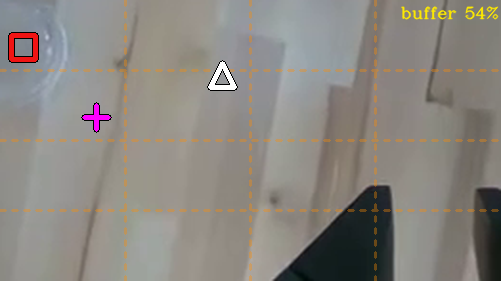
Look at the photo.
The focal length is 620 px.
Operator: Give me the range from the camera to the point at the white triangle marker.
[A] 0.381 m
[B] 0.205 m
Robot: A
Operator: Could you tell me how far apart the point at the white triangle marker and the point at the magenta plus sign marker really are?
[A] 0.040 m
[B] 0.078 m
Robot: B
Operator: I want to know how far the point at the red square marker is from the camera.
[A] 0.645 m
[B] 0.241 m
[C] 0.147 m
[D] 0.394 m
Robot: D
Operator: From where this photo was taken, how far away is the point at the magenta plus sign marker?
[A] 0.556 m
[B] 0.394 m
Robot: B
